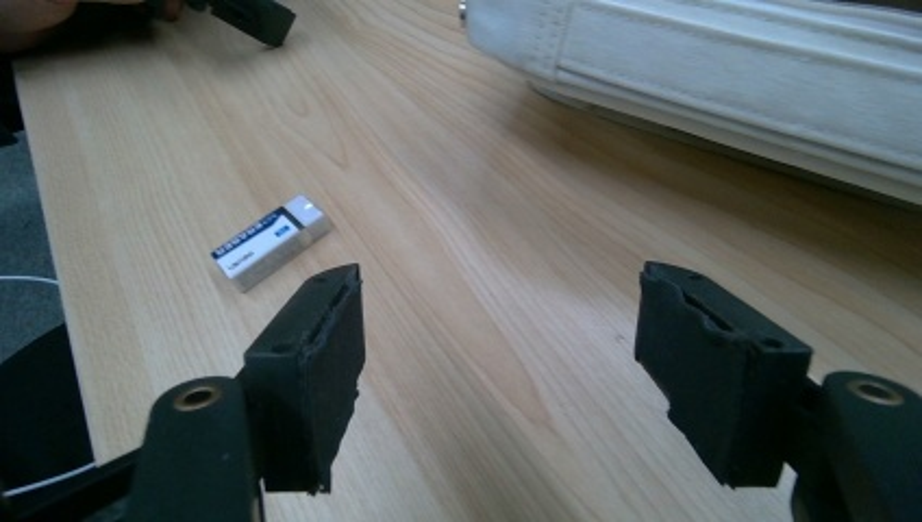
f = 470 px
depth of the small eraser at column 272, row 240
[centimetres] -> The small eraser at column 272, row 240 lies at roughly 18.0 cm from the camera.
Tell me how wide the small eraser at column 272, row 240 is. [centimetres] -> The estimated width of the small eraser at column 272, row 240 is 2.0 cm.
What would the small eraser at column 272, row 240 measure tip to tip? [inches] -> The true length of the small eraser at column 272, row 240, not its pixel size, is 1.7 in.
